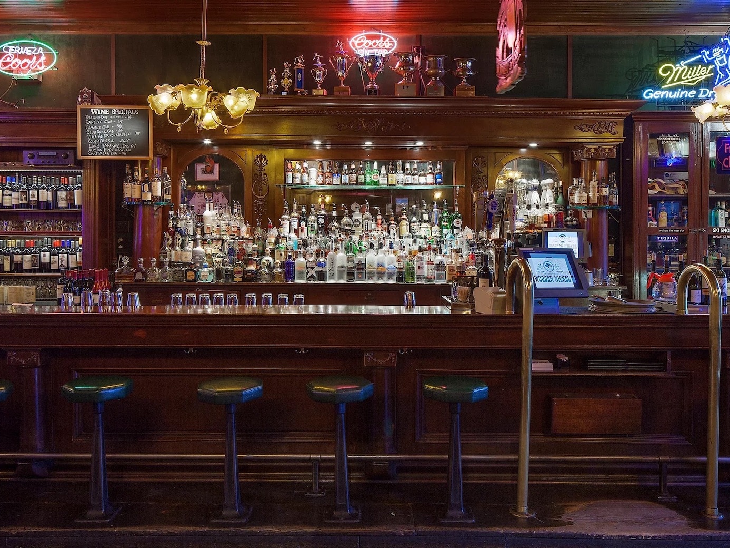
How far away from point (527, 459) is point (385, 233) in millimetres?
3597

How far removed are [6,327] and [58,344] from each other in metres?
0.28

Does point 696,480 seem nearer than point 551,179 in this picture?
Yes

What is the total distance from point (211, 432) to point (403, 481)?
42.0 inches

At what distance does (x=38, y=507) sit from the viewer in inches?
114

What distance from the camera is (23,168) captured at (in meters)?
6.17

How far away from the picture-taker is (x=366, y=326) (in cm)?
314

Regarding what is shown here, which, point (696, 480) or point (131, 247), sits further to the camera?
point (131, 247)

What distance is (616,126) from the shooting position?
594 centimetres

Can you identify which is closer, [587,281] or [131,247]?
[587,281]

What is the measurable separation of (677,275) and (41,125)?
6587mm

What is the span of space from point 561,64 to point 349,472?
5087 mm

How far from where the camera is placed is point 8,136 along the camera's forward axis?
238 inches

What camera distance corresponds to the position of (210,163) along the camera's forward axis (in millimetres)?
6357

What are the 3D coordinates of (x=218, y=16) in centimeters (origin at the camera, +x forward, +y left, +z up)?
(623, 152, 266)

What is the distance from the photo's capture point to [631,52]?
641 cm

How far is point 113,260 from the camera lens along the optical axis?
641 centimetres

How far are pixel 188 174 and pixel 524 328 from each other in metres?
4.70

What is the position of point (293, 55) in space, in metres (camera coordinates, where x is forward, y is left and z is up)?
(6.47, 0.77, 2.34)

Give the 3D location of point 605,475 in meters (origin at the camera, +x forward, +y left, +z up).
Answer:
(3.20, -1.29, -1.08)

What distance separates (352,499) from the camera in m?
2.96
